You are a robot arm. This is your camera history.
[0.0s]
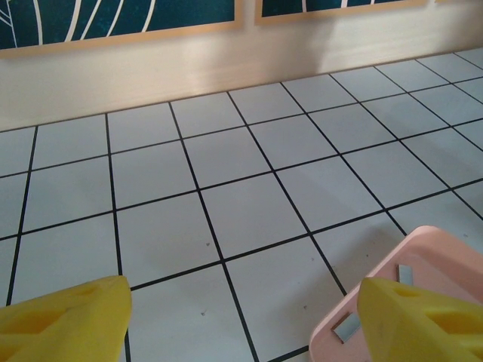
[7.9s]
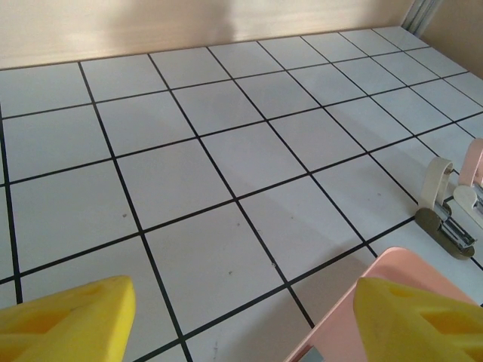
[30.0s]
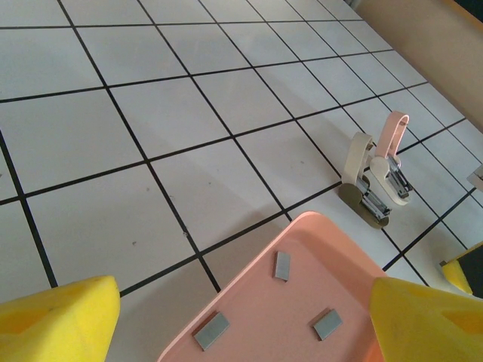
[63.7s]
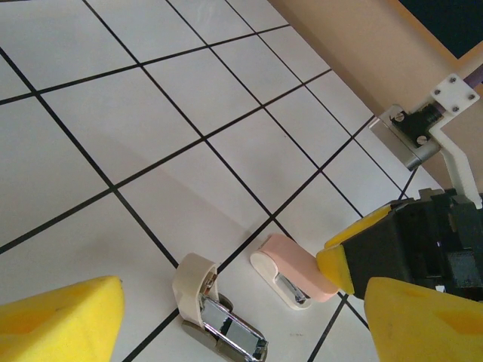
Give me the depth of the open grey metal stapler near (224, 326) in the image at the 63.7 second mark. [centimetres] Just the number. 19.7
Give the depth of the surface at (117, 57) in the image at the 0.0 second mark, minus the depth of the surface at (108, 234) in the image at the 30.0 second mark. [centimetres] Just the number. 18.8
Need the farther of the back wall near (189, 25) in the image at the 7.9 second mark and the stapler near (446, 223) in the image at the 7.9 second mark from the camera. back wall
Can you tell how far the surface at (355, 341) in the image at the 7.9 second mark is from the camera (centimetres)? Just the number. 24.2
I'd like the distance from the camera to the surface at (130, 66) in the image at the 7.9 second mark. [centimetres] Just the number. 43.6
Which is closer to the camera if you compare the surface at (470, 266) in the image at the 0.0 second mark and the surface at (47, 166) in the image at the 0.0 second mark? surface at (470, 266) in the image at the 0.0 second mark
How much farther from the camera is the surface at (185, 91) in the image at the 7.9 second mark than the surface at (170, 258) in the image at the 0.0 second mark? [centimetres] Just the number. 11.2
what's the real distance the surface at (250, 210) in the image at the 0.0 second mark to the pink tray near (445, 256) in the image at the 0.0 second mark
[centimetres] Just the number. 20.1
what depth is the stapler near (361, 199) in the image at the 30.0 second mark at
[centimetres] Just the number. 32.1
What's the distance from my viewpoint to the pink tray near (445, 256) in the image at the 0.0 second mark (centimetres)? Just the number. 28.5
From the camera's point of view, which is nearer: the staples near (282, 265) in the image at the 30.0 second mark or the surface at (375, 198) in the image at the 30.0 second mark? staples near (282, 265) in the image at the 30.0 second mark
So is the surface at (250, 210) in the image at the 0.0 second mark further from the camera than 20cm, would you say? Yes
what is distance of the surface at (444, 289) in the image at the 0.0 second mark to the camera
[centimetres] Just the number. 28.4
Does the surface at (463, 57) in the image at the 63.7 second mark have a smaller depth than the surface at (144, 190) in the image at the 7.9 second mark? No
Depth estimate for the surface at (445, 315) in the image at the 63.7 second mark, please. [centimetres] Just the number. 6.8
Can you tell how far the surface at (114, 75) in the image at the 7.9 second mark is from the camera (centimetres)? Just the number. 41.5
